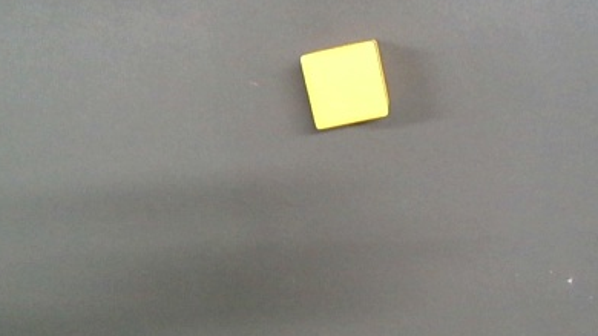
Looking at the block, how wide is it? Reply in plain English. A grasp on the block requires a jaw opening of about 5.0 centimetres.
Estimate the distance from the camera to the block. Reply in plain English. The depth of the block is 38.6 centimetres.
